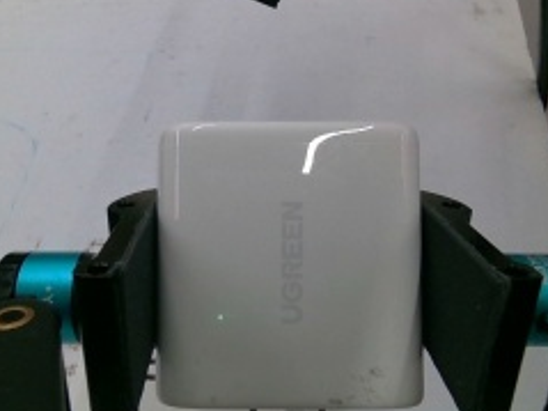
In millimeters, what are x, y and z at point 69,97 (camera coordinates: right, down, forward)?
(-136, -72, 324)

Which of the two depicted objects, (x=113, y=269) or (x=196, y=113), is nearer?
(x=113, y=269)

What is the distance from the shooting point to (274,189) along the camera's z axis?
0.255 ft

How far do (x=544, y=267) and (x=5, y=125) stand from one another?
325 mm

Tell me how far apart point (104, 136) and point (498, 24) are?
270 millimetres

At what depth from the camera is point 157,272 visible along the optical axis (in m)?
0.080

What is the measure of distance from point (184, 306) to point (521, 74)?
1.013ft

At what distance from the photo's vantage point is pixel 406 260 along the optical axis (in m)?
0.079

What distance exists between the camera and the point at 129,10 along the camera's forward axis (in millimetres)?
376

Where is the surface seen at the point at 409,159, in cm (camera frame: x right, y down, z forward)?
(2.1, -0.7, 8.1)

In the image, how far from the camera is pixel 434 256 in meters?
0.080

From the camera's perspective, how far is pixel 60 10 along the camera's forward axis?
1.248ft

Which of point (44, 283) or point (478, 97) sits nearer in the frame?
point (44, 283)

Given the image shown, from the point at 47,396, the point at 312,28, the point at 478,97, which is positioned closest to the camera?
the point at 47,396

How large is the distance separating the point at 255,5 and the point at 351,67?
0.096 m

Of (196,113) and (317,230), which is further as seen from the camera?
(196,113)

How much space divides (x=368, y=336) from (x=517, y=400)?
17.1 centimetres

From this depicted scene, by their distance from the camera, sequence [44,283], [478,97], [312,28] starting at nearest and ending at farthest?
[44,283] → [478,97] → [312,28]

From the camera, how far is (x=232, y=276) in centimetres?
7.7

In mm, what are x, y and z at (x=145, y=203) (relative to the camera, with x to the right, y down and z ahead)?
(-22, 0, 85)

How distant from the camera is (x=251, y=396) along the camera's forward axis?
76 millimetres

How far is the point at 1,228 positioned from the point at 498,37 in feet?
1.084

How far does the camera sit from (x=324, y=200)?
0.078 m
